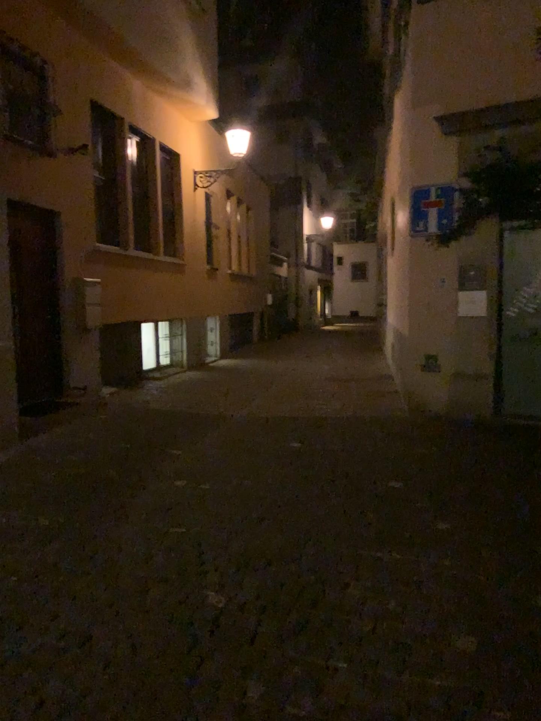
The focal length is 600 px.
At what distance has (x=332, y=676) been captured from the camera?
240 cm

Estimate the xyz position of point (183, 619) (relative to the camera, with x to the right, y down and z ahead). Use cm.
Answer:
(-40, 125, 280)

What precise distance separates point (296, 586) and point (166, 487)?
1.79 m

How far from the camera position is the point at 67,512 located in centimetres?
406

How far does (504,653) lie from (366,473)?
2.31 meters

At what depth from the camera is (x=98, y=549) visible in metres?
3.52

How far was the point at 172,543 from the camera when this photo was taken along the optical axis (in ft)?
11.8

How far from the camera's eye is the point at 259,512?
405 centimetres

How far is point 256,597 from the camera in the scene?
298cm

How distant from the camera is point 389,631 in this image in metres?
2.68

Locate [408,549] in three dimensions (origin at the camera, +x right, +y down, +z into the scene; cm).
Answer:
(80, 113, 345)

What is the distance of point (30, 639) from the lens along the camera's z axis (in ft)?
8.60

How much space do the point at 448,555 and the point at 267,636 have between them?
1.24 meters

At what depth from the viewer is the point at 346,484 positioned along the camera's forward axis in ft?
14.9

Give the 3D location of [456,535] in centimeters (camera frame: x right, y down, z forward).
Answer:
(113, 110, 361)
